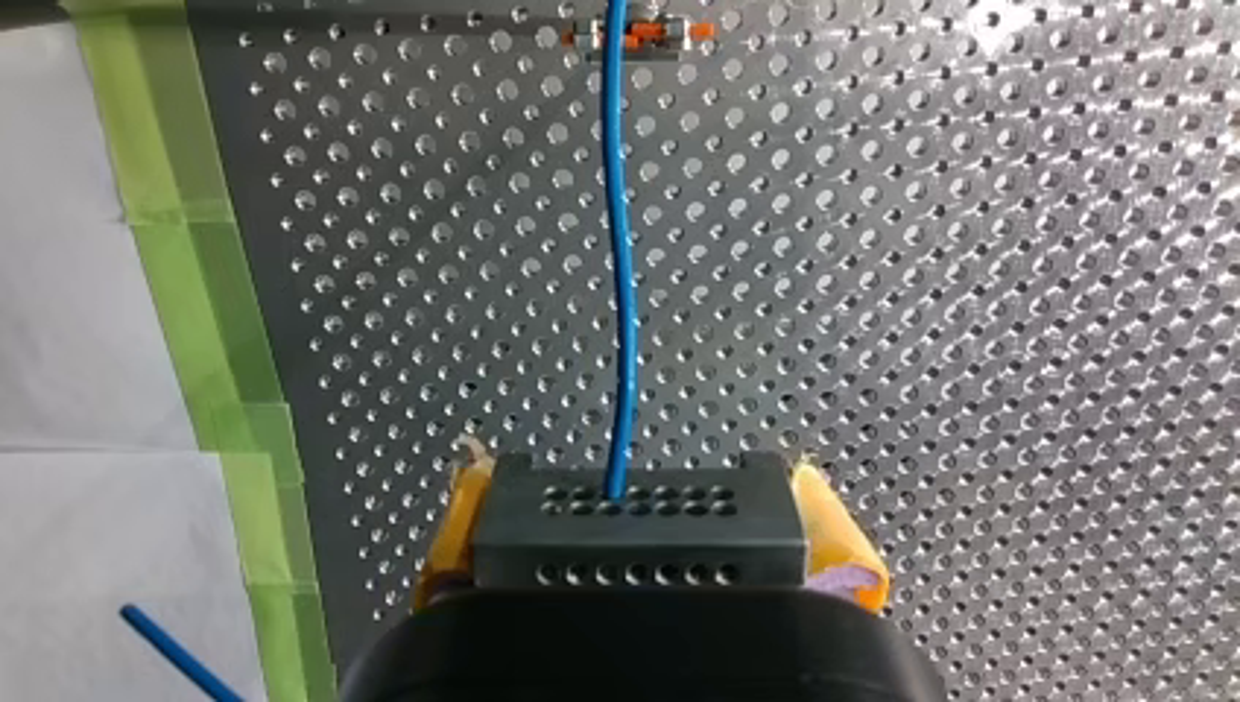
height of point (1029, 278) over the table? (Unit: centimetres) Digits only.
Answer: 0.0
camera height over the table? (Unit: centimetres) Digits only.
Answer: 40.9
